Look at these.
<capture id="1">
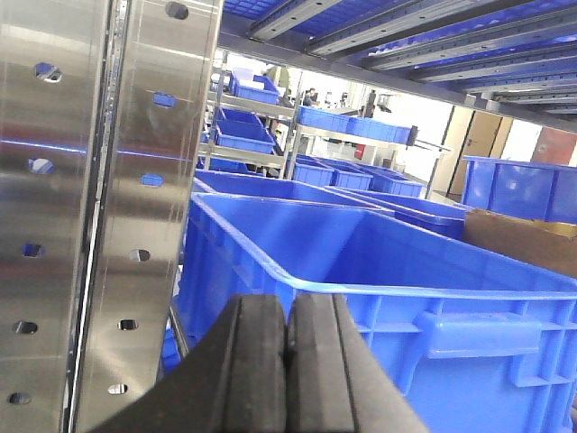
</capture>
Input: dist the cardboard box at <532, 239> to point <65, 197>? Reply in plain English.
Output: As the crow flies, the cardboard box at <532, 239> to point <65, 197> is 27.5 inches.
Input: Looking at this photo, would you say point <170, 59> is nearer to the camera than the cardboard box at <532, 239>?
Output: yes
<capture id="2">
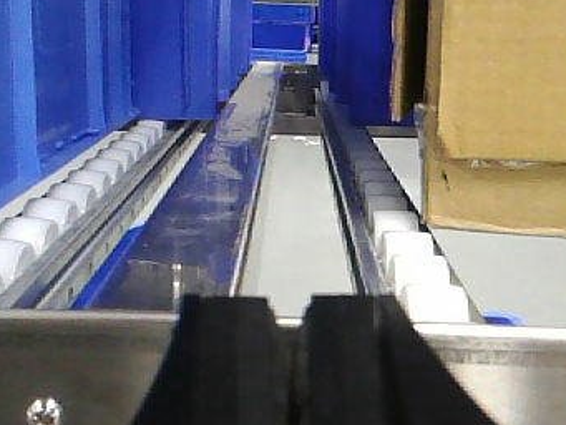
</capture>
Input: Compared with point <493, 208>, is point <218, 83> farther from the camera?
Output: yes
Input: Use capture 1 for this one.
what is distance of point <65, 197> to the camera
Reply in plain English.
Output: The z-distance from the camera to point <65, 197> is 9.1 inches.
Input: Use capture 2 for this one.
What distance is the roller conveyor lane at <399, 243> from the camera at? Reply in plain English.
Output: The estimated depth of the roller conveyor lane at <399, 243> from the camera is 15.0 inches.
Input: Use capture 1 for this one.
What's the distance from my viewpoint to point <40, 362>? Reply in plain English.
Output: Point <40, 362> sits 10.0 inches from the camera.
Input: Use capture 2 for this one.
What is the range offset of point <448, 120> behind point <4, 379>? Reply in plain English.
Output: The camera's distance to point <448, 120> is greater than its distance to point <4, 379> by 5.5 inches.
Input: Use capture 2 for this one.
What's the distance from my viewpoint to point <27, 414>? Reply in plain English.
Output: From the look of it, point <27, 414> is 8.5 inches from the camera.
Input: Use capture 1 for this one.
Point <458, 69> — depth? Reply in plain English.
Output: Point <458, 69> appears at a camera distance of 38.3 inches.
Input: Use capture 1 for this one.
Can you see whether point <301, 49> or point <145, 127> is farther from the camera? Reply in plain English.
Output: Comparing point <145, 127> and point <301, 49>, the more distant object is point <301, 49>.
